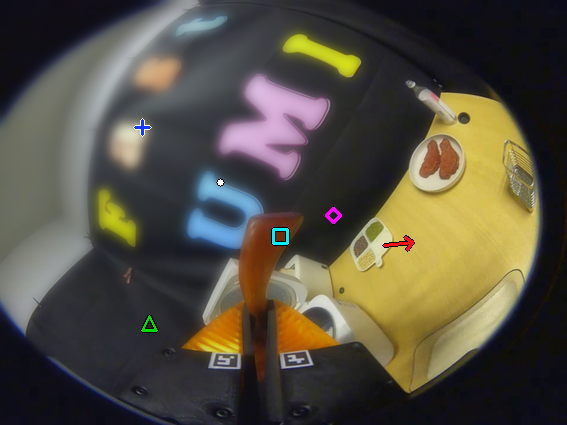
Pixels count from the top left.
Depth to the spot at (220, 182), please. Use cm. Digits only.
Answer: 66.9
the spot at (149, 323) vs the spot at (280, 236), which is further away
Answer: spot at (149, 323)
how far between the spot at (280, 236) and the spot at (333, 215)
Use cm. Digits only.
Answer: 64.6
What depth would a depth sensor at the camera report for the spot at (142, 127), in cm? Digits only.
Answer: 55.7
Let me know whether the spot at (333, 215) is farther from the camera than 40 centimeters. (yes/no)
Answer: Yes
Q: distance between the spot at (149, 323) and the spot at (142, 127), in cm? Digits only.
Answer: 119.0
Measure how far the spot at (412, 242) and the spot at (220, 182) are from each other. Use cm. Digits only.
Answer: 66.5
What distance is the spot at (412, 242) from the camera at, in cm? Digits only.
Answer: 40.2
